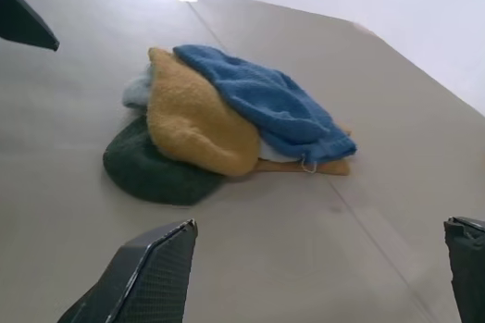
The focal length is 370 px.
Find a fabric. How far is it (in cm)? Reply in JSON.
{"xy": [194, 128], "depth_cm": 24.7}
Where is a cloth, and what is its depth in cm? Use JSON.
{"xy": [293, 123], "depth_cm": 27.5}
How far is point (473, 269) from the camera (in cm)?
8.4
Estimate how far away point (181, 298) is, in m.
0.089
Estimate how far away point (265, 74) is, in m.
0.342
